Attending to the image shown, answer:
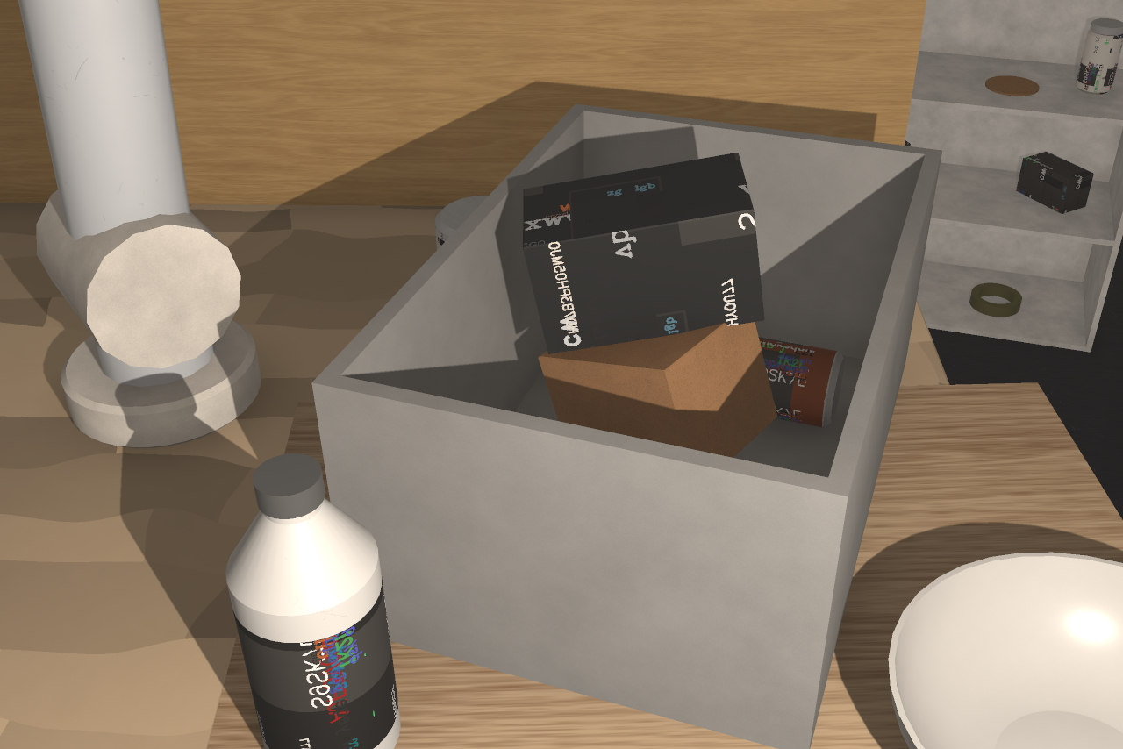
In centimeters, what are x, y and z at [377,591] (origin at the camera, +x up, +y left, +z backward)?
(-10.1, 8.6, -56.8)

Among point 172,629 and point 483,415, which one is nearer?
point 483,415

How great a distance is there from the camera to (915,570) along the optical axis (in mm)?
725

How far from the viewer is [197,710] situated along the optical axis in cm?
64.5

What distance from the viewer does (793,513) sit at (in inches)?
21.02

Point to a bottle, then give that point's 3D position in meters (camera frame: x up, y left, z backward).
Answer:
(312, 617), at (-0.107, 0.110, -0.539)

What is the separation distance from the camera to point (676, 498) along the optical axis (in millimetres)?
553

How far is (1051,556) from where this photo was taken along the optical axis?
64.5 centimetres

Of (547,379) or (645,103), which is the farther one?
(645,103)

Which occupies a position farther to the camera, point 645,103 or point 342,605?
point 645,103

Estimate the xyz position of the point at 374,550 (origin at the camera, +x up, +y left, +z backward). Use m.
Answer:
(-0.082, 0.087, -0.567)

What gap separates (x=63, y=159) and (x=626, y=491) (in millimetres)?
429

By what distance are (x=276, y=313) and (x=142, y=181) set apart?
234 millimetres

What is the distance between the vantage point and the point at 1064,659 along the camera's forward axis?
2.121ft

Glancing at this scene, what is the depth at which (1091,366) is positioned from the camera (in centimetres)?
246.1

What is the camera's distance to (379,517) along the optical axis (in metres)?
0.63

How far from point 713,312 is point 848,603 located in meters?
0.19

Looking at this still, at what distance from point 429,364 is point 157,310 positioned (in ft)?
0.68
